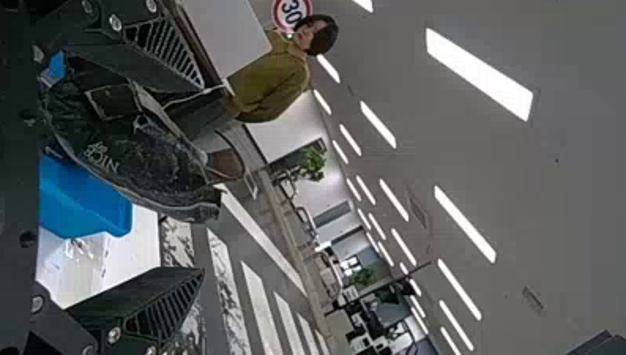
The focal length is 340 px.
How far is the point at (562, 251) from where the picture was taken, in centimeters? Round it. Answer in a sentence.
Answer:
The depth of the point at (562, 251) is 284 centimeters.
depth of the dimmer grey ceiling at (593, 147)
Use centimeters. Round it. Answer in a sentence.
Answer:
The dimmer grey ceiling at (593, 147) has a depth from the camera of 204 centimeters.
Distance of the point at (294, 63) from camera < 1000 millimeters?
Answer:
No.
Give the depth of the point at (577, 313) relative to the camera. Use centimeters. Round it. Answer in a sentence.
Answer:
In camera coordinates, the point at (577, 313) has a depth of 305 centimeters.
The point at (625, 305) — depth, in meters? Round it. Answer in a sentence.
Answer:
Seen from the camera, the point at (625, 305) lies at a depth of 2.42 meters.
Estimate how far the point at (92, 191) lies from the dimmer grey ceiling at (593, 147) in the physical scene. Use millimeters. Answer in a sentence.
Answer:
The 3D distance between the dimmer grey ceiling at (593, 147) and the point at (92, 191) comes to 2578 millimeters.
